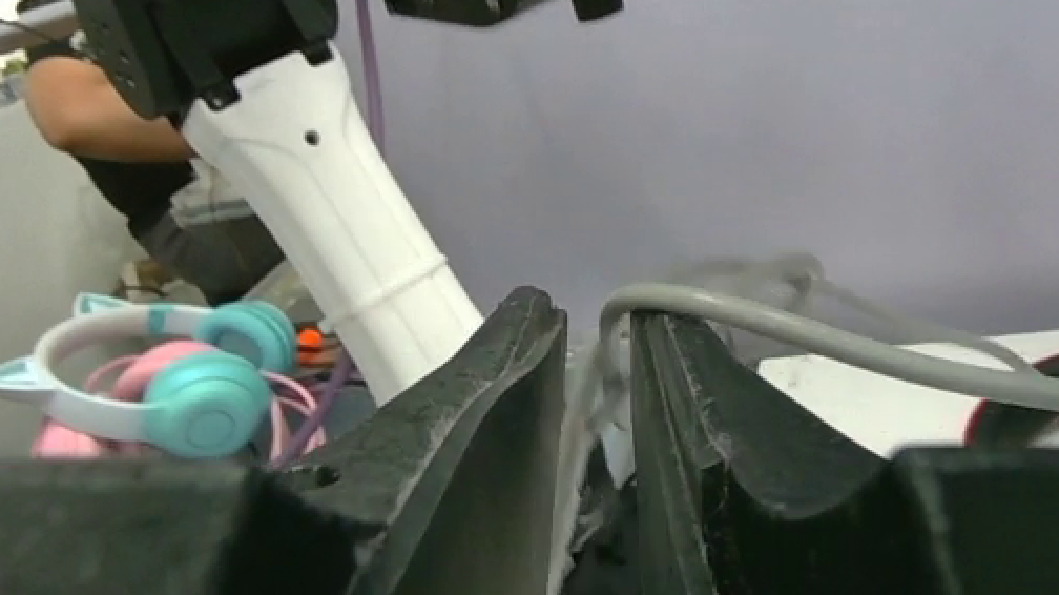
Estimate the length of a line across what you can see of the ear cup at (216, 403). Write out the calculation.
Real size ≈ 8.7 cm
Endpoints: (143, 403), (270, 403)
Size in pixels = 270 - 143 = 127 px
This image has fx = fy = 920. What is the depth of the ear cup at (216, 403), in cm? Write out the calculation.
Depth = focal length × real size / size in pixels = 920 × 8.7 / 127 = 63.0 cm
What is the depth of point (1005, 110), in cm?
58.4
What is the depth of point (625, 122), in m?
0.66
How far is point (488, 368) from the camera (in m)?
0.10
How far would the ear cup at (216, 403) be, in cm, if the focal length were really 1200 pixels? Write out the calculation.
Depth = focal length × real size / size in pixels = 1200 × 8.7 / 127 = 82.2 cm
